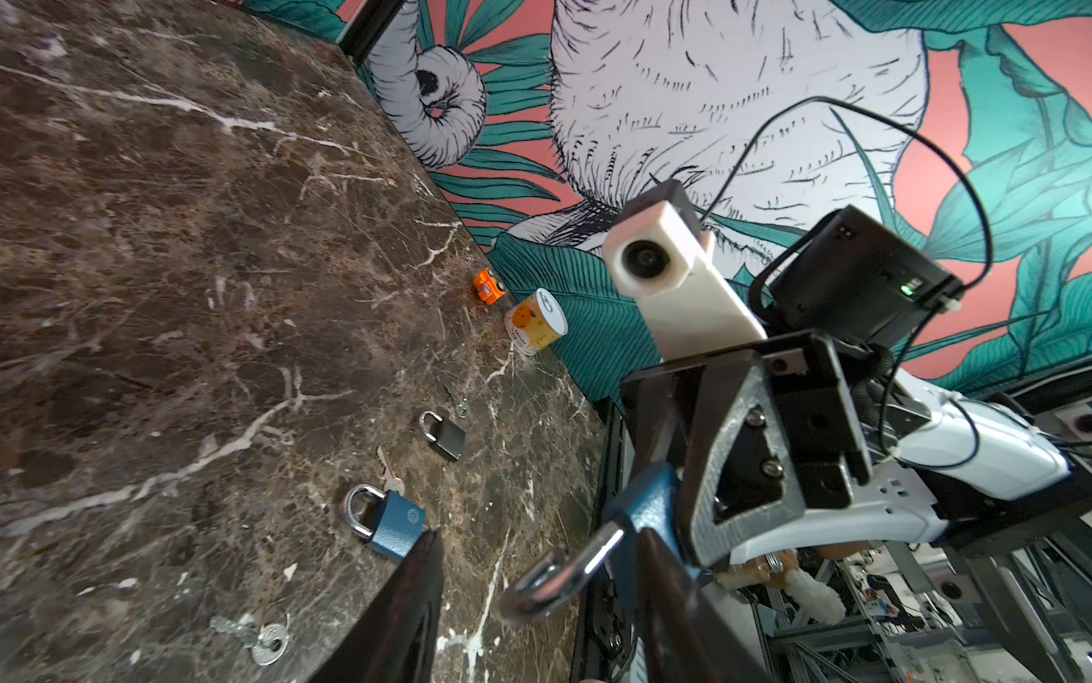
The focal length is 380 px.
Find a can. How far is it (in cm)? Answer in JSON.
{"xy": [536, 323], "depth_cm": 54.4}
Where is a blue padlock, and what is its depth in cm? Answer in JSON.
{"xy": [392, 525], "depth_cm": 27.3}
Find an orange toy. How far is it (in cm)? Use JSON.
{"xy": [491, 288], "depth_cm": 53.9}
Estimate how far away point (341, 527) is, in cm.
26.0
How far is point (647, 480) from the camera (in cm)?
13.0
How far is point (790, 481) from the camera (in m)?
0.159
